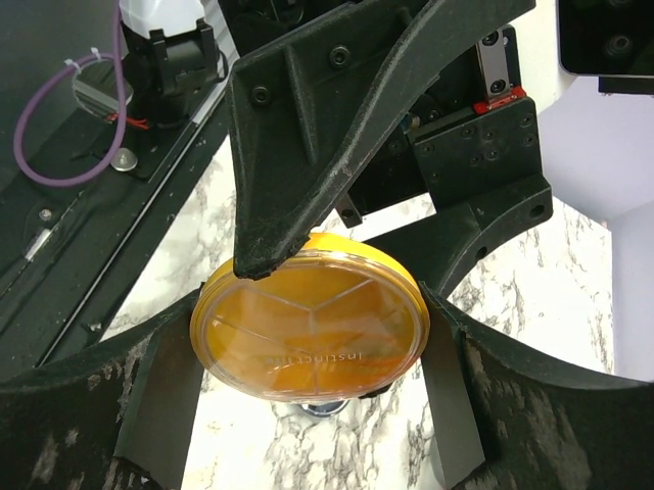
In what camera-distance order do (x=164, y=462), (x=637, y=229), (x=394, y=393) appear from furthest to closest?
(x=637, y=229) > (x=394, y=393) > (x=164, y=462)

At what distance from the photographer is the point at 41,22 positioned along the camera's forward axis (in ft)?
1.613

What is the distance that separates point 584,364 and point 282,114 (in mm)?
692

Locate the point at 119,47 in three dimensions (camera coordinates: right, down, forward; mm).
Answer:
(-211, -200, 398)

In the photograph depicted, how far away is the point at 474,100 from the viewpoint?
16.5 centimetres

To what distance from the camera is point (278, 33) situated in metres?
0.228

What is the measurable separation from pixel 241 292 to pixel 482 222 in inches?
4.42

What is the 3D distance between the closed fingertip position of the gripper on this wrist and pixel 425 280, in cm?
5.0

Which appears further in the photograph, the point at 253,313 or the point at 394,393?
the point at 394,393

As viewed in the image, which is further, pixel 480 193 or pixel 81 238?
pixel 81 238

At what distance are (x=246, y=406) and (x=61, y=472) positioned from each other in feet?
1.277

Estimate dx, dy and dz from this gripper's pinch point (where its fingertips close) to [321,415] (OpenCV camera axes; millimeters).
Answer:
(-3, 165, 288)

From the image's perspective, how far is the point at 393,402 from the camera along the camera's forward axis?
1.612 ft

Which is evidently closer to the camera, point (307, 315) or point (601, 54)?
point (307, 315)

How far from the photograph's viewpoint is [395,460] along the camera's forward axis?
1.534ft

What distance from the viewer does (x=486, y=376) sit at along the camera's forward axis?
0.081 m

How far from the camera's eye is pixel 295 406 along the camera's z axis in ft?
1.465

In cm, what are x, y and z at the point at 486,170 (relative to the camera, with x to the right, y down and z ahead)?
(6.9, -3.4, 17.7)

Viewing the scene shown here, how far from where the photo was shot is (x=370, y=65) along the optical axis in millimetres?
129

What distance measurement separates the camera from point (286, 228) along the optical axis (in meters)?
0.101

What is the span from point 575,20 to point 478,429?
151mm

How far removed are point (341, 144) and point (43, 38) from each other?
0.565 m

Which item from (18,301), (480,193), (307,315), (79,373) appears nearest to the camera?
(79,373)

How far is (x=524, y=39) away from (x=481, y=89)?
23 millimetres

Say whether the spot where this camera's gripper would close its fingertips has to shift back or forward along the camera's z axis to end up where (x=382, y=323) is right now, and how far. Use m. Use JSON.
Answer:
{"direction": "back", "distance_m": 0.023}

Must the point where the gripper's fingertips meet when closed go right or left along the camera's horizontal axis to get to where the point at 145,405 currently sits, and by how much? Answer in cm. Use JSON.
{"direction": "left", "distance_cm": 3.6}

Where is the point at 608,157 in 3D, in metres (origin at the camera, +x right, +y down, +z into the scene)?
(0.486, -0.156, 0.692)
